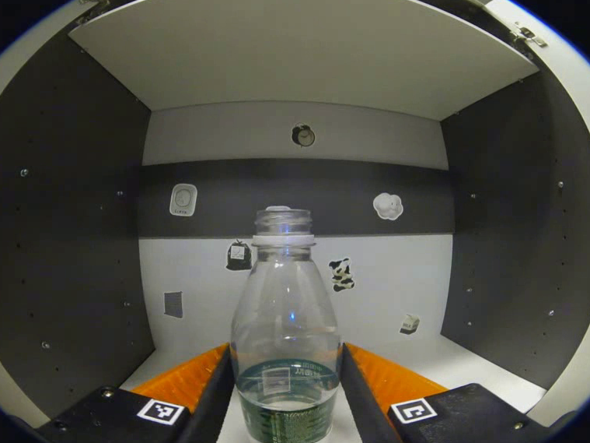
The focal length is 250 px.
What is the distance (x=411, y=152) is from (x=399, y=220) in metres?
0.13

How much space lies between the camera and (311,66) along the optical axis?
247 millimetres

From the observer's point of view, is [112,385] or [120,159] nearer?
[112,385]

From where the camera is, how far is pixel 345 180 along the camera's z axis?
34.0cm

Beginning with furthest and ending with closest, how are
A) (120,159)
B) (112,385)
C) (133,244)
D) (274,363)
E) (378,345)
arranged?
(378,345), (133,244), (120,159), (112,385), (274,363)

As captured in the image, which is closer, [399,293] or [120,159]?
[120,159]

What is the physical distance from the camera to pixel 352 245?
1.105 ft

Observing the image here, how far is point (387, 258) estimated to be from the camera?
1.124 feet

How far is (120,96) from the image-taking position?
0.721ft

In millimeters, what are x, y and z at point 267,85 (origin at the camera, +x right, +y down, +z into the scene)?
(-35, -212, 291)

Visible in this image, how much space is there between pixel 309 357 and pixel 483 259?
32.2 centimetres

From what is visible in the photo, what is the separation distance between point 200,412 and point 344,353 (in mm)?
94

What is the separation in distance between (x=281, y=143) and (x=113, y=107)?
23.6 centimetres

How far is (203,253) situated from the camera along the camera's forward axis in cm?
31.4

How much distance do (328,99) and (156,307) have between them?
1.422 ft

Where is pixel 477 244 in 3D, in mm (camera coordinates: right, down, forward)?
(274, 32, 298)

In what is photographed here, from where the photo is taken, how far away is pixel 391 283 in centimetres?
34.3

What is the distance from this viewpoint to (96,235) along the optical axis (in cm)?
20.7

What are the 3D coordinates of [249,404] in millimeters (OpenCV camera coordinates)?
(-24, 113, 99)

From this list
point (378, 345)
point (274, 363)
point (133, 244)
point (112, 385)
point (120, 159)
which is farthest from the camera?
point (378, 345)

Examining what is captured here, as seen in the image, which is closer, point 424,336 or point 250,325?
point 250,325

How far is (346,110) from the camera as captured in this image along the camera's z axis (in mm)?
348

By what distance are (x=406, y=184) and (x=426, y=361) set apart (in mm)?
309
